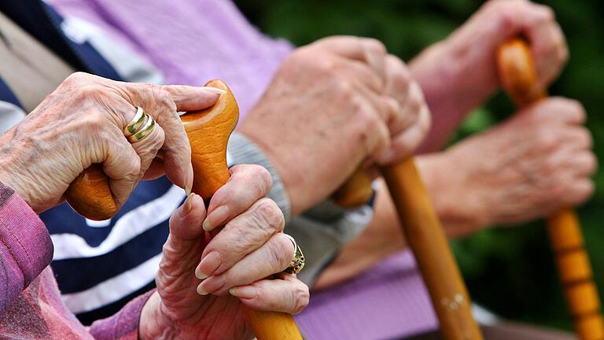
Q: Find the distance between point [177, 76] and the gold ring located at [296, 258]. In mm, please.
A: around 429 millimetres
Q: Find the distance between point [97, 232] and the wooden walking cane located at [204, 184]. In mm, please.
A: around 147 millimetres
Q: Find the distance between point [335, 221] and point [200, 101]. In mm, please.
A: around 380 millimetres
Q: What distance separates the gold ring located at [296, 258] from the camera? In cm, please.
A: around 80.6 centimetres
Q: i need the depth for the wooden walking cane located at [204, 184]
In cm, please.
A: around 79.1 centimetres
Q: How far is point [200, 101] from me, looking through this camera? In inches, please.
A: around 31.2 inches
